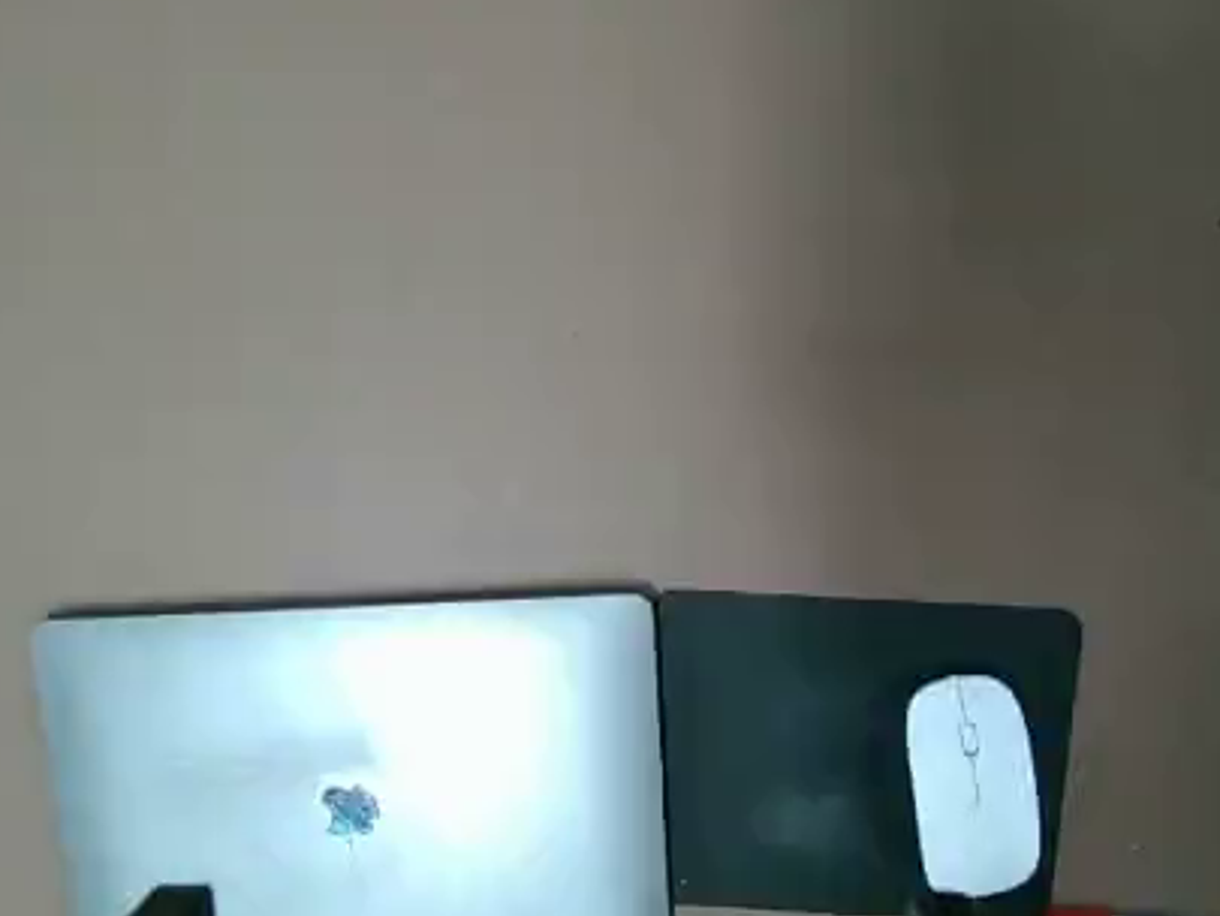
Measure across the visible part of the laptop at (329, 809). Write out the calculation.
Physical size: about 30.1 cm
Edges: (62, 821), (661, 796)
Apparent size = sqrt((661 - 62)^2 + (821 - 796)^2) = 600 px
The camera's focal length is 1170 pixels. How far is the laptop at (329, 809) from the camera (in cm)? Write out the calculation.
Depth = focal length * physical size / apparent size = 1170 * 30.1 / 600 = 58.7 cm
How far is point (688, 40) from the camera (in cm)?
52.5
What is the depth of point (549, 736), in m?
0.569
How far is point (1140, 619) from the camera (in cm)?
56.3
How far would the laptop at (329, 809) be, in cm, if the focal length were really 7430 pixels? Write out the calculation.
Depth = focal length * physical size / apparent size = 7430 * 30.1 / 600 = 372.7 cm
